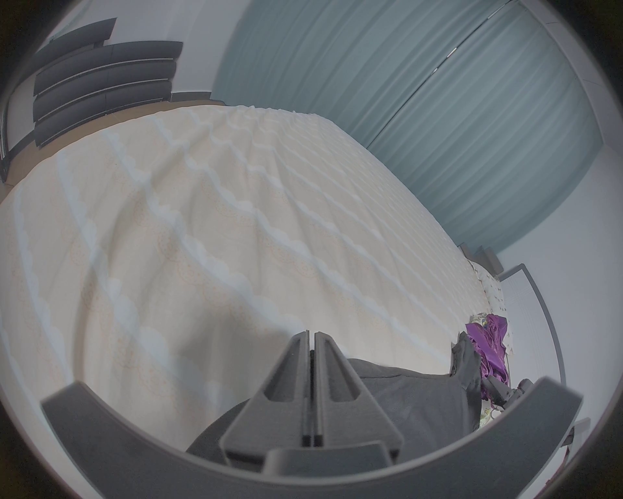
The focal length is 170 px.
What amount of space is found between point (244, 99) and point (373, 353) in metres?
2.016

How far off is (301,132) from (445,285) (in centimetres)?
64.6

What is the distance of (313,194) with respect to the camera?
277 millimetres

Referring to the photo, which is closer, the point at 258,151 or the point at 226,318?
the point at 226,318

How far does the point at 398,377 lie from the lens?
0.168 metres

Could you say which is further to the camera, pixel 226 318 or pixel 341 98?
pixel 341 98

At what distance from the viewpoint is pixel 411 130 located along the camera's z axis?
37.56 inches

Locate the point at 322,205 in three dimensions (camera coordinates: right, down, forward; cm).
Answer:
(2.0, -7.1, 27.0)

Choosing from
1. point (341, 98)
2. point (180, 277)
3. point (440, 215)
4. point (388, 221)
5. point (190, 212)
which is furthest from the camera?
point (440, 215)

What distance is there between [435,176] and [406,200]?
0.740 metres

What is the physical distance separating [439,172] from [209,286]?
1569mm

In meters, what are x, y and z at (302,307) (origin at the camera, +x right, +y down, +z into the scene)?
(-0.008, 0.055, 0.155)

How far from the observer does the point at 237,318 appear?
0.394 feet

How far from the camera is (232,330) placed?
11.3 cm

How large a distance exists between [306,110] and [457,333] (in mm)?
1620

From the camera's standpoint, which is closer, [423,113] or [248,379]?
[248,379]

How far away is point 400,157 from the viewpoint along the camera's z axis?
1.099 m

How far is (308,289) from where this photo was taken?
0.169m

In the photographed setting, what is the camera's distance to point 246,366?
104mm

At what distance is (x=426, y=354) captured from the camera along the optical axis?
0.214 metres

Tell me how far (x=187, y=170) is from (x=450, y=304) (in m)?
0.636

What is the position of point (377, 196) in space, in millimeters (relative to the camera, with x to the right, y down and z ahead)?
(197, -155, 461)

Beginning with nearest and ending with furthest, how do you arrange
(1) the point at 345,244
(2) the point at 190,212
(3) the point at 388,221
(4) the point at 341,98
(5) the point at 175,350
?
(5) the point at 175,350
(2) the point at 190,212
(1) the point at 345,244
(3) the point at 388,221
(4) the point at 341,98
